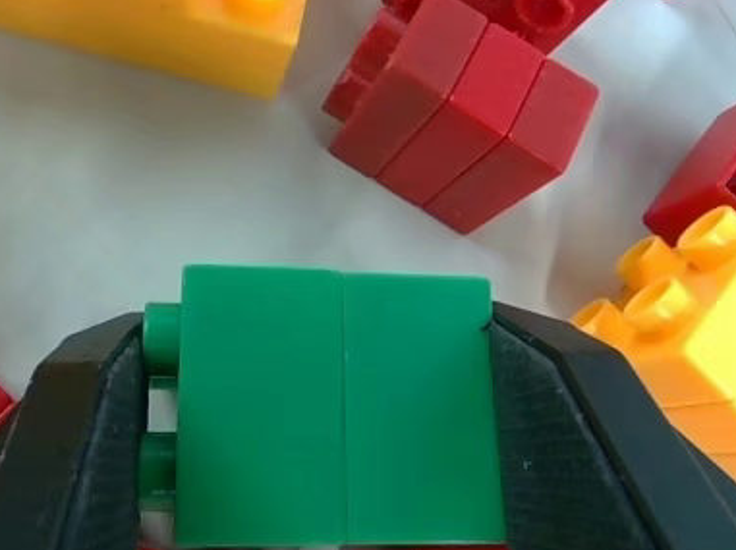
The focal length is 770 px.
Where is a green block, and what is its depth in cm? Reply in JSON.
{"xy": [420, 400], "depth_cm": 9.3}
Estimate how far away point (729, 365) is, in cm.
10.2
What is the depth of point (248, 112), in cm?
13.4
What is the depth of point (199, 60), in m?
0.125
